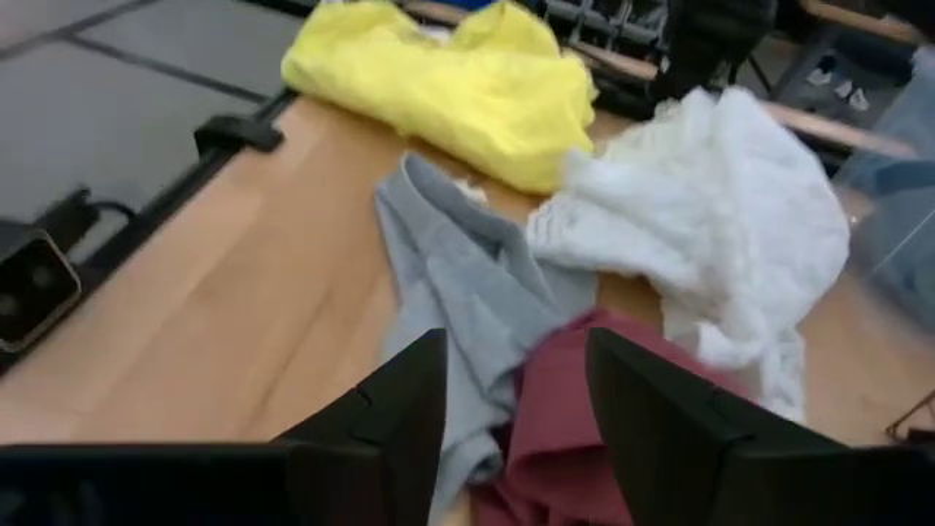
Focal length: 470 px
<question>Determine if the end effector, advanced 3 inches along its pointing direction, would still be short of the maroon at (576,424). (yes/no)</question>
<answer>no</answer>
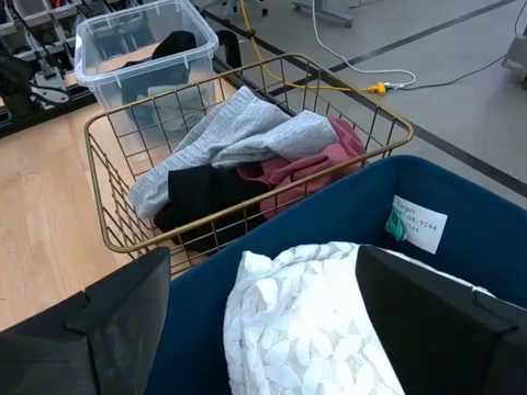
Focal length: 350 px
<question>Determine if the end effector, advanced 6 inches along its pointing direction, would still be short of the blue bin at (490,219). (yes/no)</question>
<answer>no</answer>
